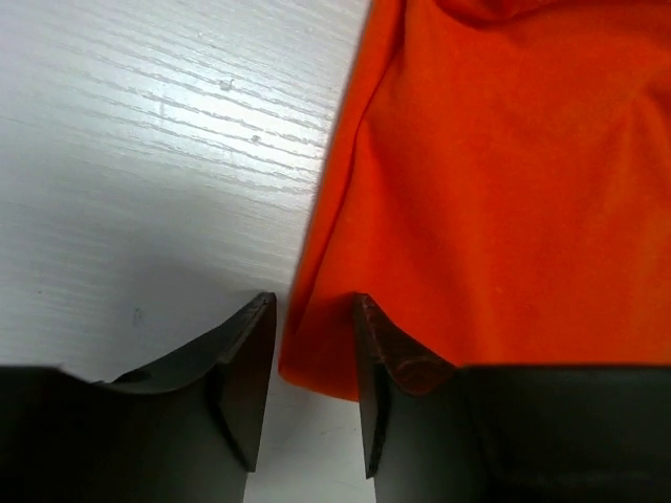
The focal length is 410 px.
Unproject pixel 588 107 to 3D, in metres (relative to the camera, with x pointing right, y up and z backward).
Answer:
(0.104, 0.059, -0.163)

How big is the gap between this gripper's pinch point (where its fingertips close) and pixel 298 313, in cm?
0.8

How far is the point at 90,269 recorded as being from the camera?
0.431 ft

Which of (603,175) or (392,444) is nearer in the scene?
(392,444)

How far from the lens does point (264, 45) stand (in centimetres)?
13.6

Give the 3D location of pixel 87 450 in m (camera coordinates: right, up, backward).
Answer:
(-0.026, -0.021, -0.045)

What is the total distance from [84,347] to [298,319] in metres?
0.072

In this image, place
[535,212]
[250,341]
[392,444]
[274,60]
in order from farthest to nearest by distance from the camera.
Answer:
[535,212], [274,60], [250,341], [392,444]

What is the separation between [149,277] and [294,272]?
5.0cm

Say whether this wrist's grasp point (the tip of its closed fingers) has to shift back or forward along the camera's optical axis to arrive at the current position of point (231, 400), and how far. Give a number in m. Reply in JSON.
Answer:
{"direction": "back", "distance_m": 0.059}

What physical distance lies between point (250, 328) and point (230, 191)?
0.053 m

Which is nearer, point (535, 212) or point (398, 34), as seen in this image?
point (398, 34)

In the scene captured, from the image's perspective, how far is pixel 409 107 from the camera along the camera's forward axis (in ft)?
0.468

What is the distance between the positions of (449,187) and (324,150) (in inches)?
1.85

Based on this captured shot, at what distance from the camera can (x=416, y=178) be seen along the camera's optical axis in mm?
147

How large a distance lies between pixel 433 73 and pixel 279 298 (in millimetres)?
97

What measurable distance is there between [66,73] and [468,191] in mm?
138

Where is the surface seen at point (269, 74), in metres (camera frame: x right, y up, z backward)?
(-0.019, 0.061, -0.138)

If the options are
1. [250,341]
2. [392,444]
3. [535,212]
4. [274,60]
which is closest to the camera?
[392,444]

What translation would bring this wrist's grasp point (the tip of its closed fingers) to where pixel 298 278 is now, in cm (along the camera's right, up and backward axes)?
(-0.5, 0.8, -0.1)

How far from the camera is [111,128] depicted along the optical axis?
12.6 cm

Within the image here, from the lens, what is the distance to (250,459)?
0.367 ft

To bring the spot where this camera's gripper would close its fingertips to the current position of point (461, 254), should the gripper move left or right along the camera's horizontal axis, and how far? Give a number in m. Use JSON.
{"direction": "right", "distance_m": 0.056}

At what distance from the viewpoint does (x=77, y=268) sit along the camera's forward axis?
0.427 feet

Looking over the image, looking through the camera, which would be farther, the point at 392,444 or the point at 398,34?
the point at 398,34

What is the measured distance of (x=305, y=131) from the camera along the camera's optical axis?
0.145 meters

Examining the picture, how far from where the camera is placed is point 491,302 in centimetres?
16.8
